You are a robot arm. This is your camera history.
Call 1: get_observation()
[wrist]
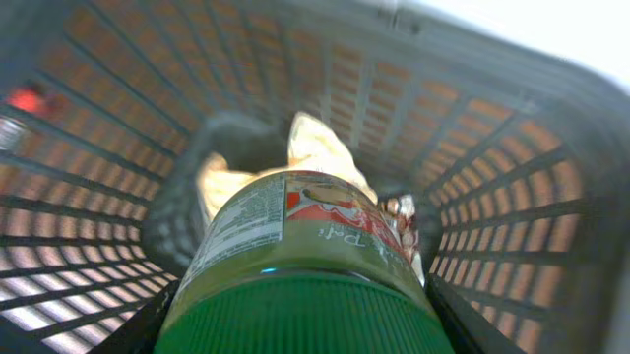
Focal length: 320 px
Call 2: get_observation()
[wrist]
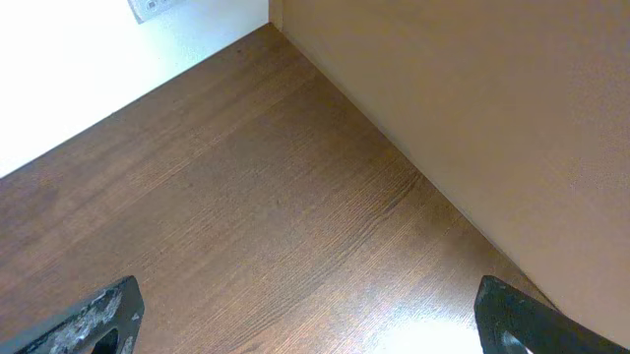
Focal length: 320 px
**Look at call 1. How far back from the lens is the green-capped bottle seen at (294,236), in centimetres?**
Roughly 7.3cm from the viewpoint.

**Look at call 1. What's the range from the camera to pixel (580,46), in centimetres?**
32.3cm from the camera.

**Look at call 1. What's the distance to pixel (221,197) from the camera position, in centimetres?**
I'd estimate 37.6cm.

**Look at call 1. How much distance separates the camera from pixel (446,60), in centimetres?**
Somewhere near 20.1cm.

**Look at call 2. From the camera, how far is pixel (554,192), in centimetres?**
Somewhere near 38.4cm.

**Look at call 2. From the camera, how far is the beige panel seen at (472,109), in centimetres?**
I'd estimate 40.2cm.

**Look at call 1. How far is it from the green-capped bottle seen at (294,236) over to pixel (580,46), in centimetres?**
Somewhere around 40.1cm.

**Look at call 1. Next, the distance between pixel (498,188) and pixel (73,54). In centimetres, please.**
Approximately 38.1cm.

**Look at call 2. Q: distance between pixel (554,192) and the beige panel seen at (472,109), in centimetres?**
Just about 13.9cm.

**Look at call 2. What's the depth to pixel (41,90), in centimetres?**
Roughly 39.7cm.

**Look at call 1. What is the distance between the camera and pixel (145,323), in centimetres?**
The camera is 8.1cm from pixel (145,323).

